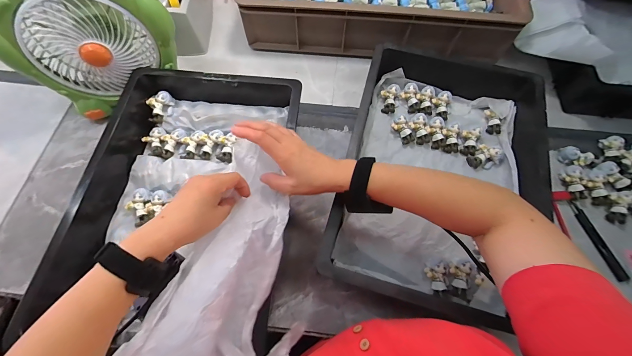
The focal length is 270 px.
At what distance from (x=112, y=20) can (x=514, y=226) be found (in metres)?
0.70

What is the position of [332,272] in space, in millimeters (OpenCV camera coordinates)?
(21, 124, 357)

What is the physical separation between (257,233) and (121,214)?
280mm

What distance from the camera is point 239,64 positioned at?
62.5 centimetres

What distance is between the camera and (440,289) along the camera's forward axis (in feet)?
1.32

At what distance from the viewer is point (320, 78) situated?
0.60 metres

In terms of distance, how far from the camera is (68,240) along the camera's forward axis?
41.6cm

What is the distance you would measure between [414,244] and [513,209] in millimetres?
180

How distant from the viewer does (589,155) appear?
0.45 m

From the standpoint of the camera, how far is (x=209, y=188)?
31.6 centimetres

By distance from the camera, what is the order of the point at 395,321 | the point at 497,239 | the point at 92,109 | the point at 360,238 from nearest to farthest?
the point at 497,239, the point at 395,321, the point at 360,238, the point at 92,109

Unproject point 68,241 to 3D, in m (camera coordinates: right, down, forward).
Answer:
(-0.378, 0.097, 0.416)

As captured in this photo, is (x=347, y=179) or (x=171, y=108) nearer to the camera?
(x=347, y=179)

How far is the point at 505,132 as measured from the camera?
0.50m

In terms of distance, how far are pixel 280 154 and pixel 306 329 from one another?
268 millimetres

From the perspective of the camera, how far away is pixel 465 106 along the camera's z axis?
1.787ft

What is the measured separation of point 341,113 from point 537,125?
338 millimetres

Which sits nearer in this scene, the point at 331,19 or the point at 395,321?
the point at 395,321

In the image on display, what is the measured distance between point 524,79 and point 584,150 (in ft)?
0.52

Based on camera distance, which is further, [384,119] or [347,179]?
[384,119]

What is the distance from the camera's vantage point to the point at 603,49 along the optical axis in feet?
1.40

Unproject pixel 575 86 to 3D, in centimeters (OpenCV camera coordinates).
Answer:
(44.8, -15.9, 47.1)

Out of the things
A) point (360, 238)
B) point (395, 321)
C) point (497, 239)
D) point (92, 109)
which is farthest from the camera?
point (92, 109)
